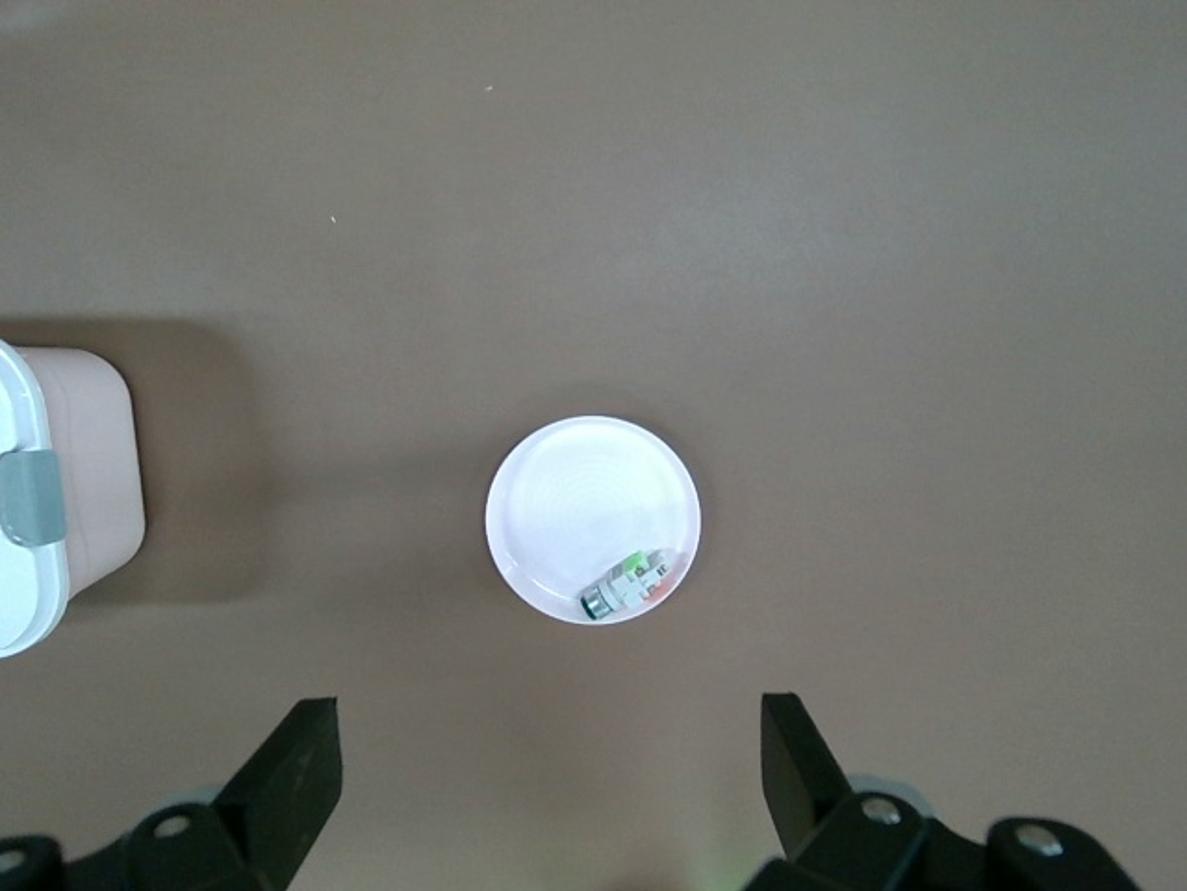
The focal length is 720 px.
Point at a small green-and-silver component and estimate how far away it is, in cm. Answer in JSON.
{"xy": [637, 576], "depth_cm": 60.8}
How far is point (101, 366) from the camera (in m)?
0.598
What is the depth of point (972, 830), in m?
0.673
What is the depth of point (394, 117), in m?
0.584
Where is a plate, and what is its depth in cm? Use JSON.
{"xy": [590, 492], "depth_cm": 62.6}
